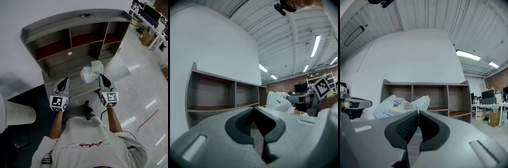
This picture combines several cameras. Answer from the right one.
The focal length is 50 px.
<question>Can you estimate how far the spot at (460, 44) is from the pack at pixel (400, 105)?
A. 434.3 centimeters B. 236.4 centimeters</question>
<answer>B. 236.4 centimeters</answer>
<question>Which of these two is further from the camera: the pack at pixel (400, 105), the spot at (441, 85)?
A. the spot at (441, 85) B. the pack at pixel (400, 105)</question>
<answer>A. the spot at (441, 85)</answer>
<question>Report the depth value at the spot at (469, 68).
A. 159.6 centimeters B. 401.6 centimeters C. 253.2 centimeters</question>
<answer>C. 253.2 centimeters</answer>
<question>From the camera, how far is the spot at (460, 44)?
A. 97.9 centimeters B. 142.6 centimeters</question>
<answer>B. 142.6 centimeters</answer>
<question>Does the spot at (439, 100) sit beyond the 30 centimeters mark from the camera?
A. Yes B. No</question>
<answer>A. Yes</answer>
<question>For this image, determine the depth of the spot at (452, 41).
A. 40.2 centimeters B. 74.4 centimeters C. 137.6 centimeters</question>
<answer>C. 137.6 centimeters</answer>
